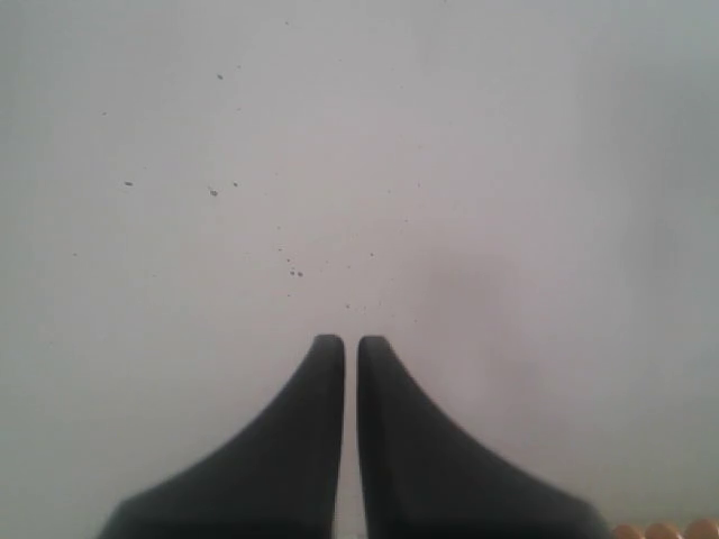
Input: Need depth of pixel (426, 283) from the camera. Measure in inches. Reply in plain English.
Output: Pixel (426, 283) has a depth from the camera of 26.9 in.
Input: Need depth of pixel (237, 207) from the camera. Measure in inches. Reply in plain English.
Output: Pixel (237, 207) has a depth from the camera of 25.1 in.
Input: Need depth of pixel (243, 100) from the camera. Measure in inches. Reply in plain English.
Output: Pixel (243, 100) has a depth from the camera of 24.8 in.
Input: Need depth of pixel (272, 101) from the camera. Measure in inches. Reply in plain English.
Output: Pixel (272, 101) has a depth from the camera of 25.0 in.
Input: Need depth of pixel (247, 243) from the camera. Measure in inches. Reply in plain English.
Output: Pixel (247, 243) has a depth from the camera of 25.4 in.
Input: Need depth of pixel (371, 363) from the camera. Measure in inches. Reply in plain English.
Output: Pixel (371, 363) has a depth from the camera of 3.9 in.
